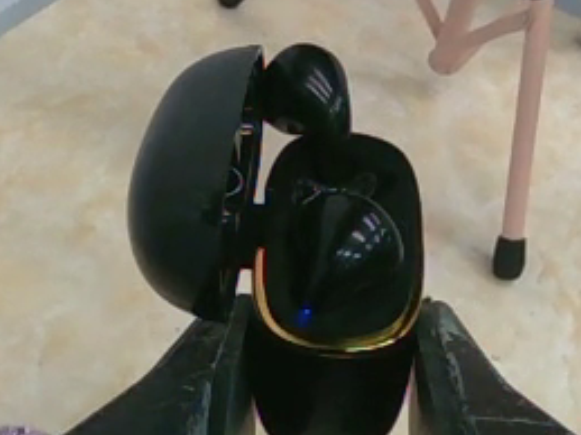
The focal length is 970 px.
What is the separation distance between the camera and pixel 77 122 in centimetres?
63.6

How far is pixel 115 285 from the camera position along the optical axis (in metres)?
0.55

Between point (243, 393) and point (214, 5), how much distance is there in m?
0.66

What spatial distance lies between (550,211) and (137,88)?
293mm

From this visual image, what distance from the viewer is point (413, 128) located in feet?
2.24

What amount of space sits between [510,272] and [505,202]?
2.75 inches

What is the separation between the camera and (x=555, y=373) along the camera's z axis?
1.816 ft

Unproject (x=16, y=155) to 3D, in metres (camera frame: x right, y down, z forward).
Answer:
(-0.169, -0.039, 0.608)

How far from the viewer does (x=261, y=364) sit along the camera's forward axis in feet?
0.41

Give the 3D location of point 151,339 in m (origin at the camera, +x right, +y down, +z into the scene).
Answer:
(-0.075, 0.066, 0.529)

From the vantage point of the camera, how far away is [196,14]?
2.414 feet

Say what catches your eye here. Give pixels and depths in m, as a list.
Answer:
- seated earbud (306, 86): 0.135 m

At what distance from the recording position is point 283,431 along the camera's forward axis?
128mm

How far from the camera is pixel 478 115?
0.70 meters
